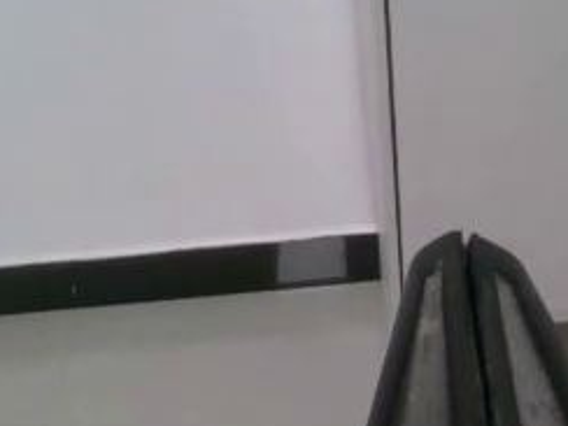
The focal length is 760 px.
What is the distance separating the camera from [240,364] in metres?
0.809

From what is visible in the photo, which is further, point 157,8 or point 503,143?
point 157,8

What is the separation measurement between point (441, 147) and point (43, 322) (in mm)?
550

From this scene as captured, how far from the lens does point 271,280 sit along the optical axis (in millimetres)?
890

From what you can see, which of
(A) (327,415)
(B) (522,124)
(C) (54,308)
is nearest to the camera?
(B) (522,124)

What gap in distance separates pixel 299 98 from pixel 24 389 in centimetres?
41.2

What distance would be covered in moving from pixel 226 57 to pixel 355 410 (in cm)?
36.3

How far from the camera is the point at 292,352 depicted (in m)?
0.811

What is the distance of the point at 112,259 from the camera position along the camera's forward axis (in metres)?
0.879

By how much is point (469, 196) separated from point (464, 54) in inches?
4.35

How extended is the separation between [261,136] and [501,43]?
1.161 ft

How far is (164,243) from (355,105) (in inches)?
10.32

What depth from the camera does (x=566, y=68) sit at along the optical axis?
507mm

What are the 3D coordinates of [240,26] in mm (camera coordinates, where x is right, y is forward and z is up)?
(-37, 751, 173)

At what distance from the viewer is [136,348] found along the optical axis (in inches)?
33.37

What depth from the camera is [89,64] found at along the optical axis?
0.773 m

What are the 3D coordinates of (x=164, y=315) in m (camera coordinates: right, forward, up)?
(-0.132, 0.884, -0.116)

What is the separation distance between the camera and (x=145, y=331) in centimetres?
86.6

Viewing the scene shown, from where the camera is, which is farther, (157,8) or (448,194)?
(157,8)

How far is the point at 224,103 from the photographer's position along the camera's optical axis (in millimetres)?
792

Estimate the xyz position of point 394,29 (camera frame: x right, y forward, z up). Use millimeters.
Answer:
(71, 492, 116)

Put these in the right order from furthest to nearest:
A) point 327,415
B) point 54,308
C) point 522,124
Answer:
point 54,308
point 327,415
point 522,124
